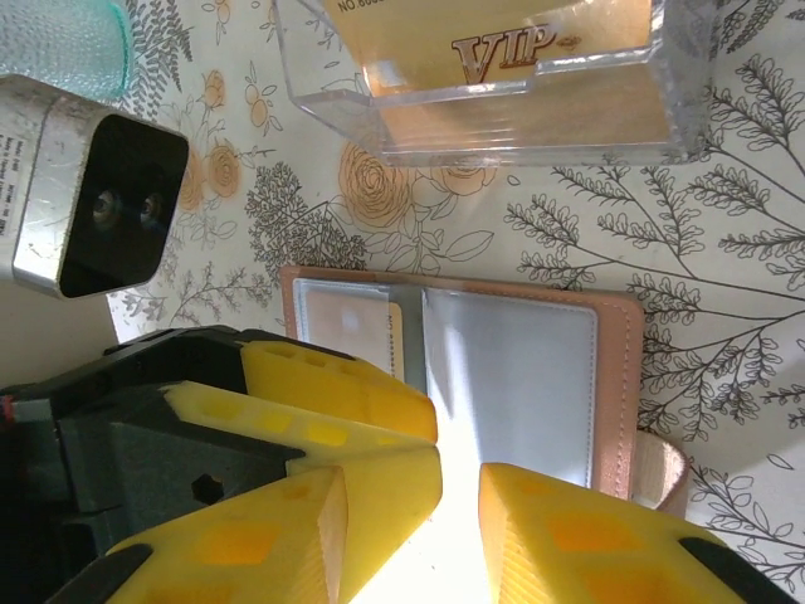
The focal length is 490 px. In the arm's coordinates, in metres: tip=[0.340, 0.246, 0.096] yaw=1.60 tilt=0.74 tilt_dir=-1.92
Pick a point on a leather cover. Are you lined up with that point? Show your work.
Leather cover: at (619, 345)
Where the gripper would land if lowered vertically: (568, 380)
Gap right in the picture ≈ 0.013 m
Gap up in the picture ≈ 0.013 m
Picture right, in the arm's axes = (cos(yaw), sin(yaw)) = (cos(1.60), sin(1.60)) = (-0.029, 1.000)
Picture up, in the arm's axes = (-sin(yaw), cos(yaw)) = (-1.000, -0.029)
Move = gap right × picture right + gap up × picture up = 0.013 × (-0.029, 1.000) + 0.013 × (-1.000, -0.029) = (-0.013, 0.013) m
Target = tip + move = (0.340, 0.246) + (-0.013, 0.013) = (0.327, 0.259) m
Length of the move = √((-0.013)² + 0.013²) = 0.018 m
Lined up (within 0.02 m)? 0.018 < 0.02, so yes
